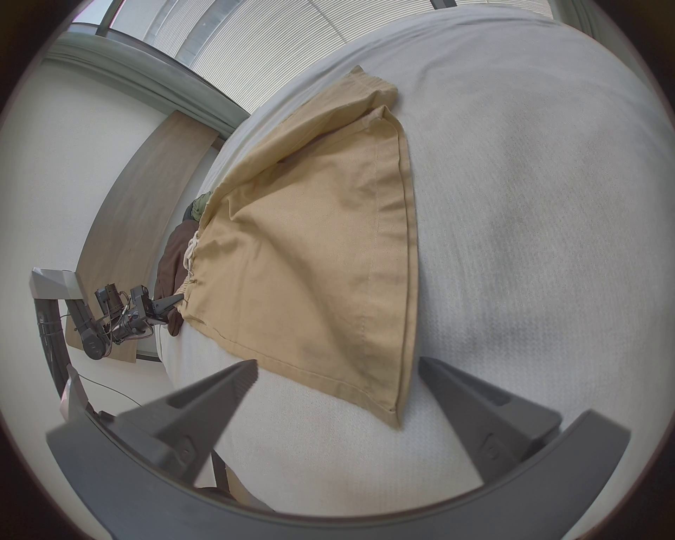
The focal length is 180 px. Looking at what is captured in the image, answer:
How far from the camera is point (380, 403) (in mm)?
83

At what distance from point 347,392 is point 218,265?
262 mm

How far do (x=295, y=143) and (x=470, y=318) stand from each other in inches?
8.60

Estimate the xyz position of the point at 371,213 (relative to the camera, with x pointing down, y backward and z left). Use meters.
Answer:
(-0.040, -0.124, -0.024)

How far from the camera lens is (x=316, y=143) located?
0.181 meters

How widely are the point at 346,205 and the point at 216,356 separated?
24.5 centimetres

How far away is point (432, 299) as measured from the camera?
0.086 metres

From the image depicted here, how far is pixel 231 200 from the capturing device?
0.780ft

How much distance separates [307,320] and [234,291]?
132 millimetres

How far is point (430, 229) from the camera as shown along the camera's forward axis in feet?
0.316

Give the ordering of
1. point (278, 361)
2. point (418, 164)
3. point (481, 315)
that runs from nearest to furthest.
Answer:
1. point (481, 315)
2. point (418, 164)
3. point (278, 361)

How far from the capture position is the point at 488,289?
70mm

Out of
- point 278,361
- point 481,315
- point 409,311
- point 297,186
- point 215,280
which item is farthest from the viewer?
point 215,280

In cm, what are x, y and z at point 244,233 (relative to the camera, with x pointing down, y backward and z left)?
(-4.9, -22.5, 12.4)

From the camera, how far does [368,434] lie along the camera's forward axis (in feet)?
0.264

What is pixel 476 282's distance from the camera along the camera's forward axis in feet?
0.244

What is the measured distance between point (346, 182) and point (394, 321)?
11.7 centimetres

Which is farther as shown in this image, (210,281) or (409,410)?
(210,281)

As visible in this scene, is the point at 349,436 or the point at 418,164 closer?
the point at 349,436

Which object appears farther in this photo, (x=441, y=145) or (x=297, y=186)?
(x=297, y=186)

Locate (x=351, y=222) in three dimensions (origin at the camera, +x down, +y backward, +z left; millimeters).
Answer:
(-35, -131, -11)

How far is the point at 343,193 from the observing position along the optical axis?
14.6cm

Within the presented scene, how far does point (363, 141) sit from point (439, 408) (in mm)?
204
